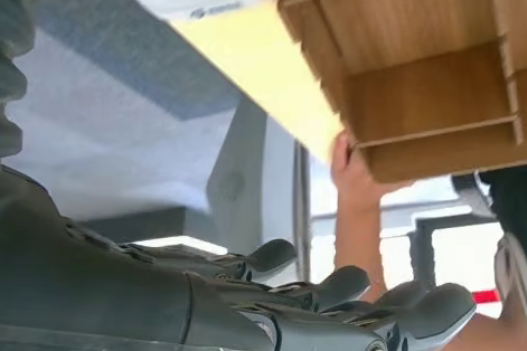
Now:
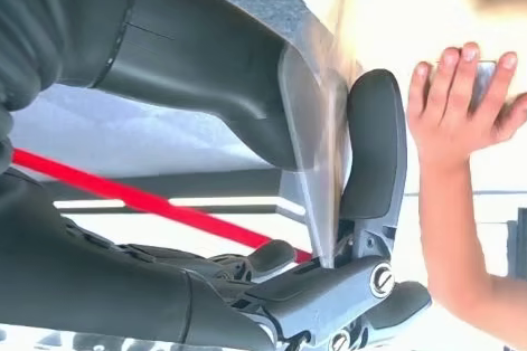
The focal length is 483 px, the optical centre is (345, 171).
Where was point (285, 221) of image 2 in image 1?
hidden
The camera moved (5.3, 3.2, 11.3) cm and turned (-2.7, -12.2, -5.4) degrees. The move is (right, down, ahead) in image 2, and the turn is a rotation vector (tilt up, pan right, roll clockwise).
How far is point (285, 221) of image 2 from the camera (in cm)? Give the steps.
Match in image 1: hidden, so can't triangulate
Depth ≈ 334.6 cm
